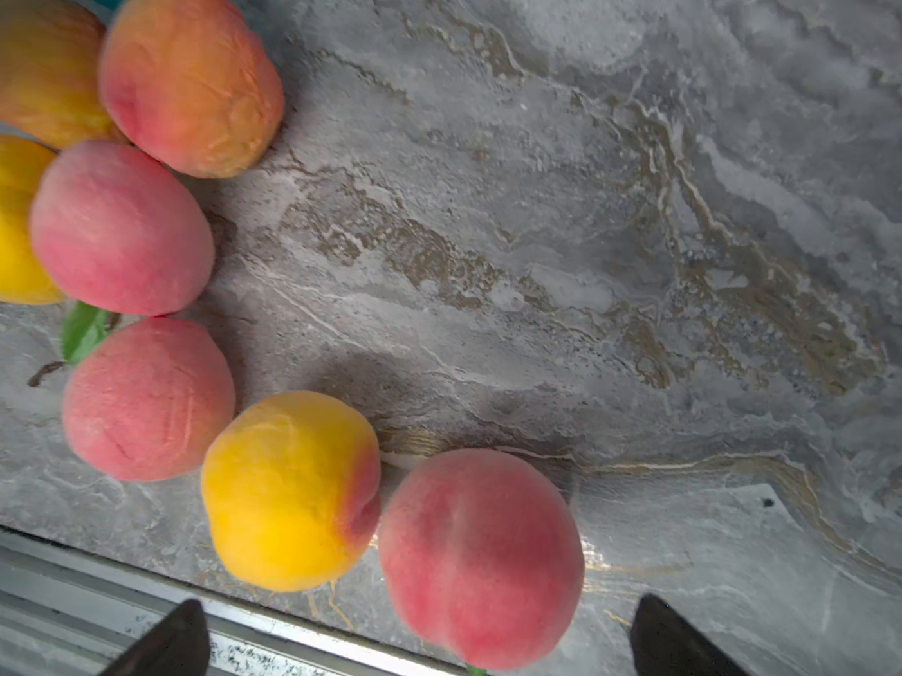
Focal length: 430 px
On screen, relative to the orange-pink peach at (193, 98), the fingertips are lower.
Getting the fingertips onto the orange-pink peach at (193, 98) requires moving 3.9 inches to the left, 4.1 inches up and 5.8 inches forward.
